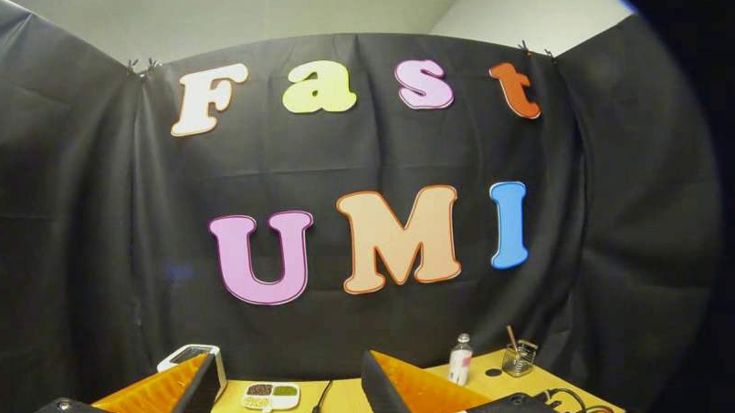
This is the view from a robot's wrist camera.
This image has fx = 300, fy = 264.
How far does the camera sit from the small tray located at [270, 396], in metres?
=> The camera is 0.584 metres from the small tray located at [270, 396].
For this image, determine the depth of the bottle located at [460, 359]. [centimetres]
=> It's 62.6 centimetres away.
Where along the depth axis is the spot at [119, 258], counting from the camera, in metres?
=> Somewhere near 0.612 metres.
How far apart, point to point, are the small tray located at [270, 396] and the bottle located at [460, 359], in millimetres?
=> They're about 504 millimetres apart.
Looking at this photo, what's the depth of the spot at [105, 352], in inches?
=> The camera is 18.3 inches from the spot at [105, 352].
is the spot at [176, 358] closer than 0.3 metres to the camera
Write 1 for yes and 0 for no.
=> 0
